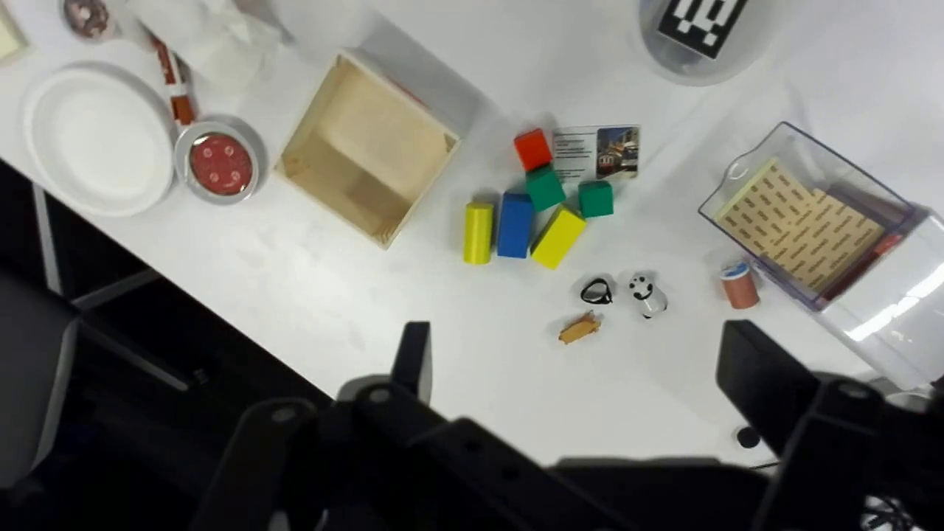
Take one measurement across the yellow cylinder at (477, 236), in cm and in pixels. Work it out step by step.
Physical size ≈ 6.4 cm
Opposite edges: (476, 264), (480, 202)
Size in pixels = √((480 - 476)² + (264 - 202)²) = 62 px
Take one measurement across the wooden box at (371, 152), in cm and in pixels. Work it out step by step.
Physical size ≈ 13.8 cm
Opposite edges: (308, 108), (426, 192)
Size in pixels = √((426 - 308)² + (192 - 108)²) = 145 px
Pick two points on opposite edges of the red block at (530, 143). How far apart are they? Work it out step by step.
Physical size ≈ 3.6 cm
Opposite edges: (526, 131), (539, 167)
Size in pixels = √((539 - 526)² + (167 - 131)²) = 38 px
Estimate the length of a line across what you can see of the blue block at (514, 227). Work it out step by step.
Physical size ≈ 6.4 cm
Opposite edges: (511, 257), (519, 194)
Size in pixels = √((519 - 511)² + (257 - 194)²) = 64 px
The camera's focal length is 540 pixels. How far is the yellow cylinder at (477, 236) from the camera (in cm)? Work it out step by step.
Depth = focal length · physical size / size in pixels = 540 · 6.4 / 62 = 55.7 cm
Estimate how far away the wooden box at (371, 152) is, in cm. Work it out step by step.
Depth = focal length · physical size / size in pixels = 540 · 13.8 / 145 = 51.4 cm
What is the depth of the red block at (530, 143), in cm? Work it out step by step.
Depth = focal length · physical size / size in pixels = 540 · 3.6 / 38 = 51.2 cm
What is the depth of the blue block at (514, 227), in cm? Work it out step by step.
Depth = focal length · physical size / size in pixels = 540 · 6.4 / 64 = 54.0 cm
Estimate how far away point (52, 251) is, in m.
1.291
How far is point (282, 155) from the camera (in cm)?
49.8
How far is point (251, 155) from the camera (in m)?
0.547
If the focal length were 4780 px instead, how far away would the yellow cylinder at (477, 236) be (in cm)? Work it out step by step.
Depth = focal length · physical size / size in pixels = 4780 · 6.4 / 62 = 493.4 cm
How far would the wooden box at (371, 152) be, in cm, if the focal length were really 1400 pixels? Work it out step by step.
Depth = focal length · physical size / size in pixels = 1400 · 13.8 / 145 = 133.2 cm
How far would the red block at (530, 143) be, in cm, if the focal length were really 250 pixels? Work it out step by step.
Depth = focal length · physical size / size in pixels = 250 · 3.6 / 38 = 23.7 cm
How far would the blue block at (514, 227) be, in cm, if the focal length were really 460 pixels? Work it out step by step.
Depth = focal length · physical size / size in pixels = 460 · 6.4 / 64 = 46.0 cm
